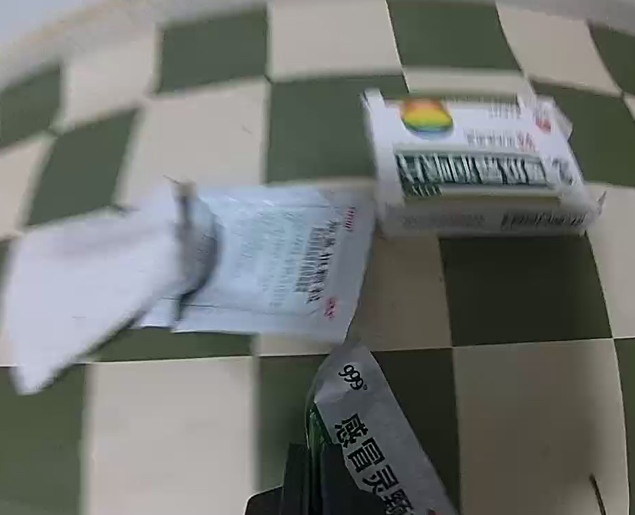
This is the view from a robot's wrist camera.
Query: Which one's nearer, the white-and-green medicine sachet located at (380,453) or pixel (180,333)? Format: JSON
Result: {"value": "white-and-green medicine sachet located at (380,453)"}
Query: what depth is pixel (181,397) at
In cm, please. Format: JSON
Result: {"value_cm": 17.6}
Query: What is the Euclidean distance between the white-and-green medicine sachet located at (380,453) and the green-and-cream checkered cloth located at (515,422)? In cm, please. Format: JSON
Result: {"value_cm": 7.0}
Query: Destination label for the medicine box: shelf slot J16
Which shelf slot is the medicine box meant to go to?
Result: The medicine box is meant to go to shelf slot J16.
Query: Estimate depth: the green-and-cream checkered cloth located at (515,422). In cm, please. Format: JSON
Result: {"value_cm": 15.8}
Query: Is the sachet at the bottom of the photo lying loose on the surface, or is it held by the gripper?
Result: It is held in the tips of the dark gripper.
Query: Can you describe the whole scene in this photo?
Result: A dark gripper at the bottom edge holds a sachet with Chinese lettering over a checkered surface. A small printed box lies at the upper right, and a pale packet lies near the middle. A blurry white item with a dark grey part is on the left.
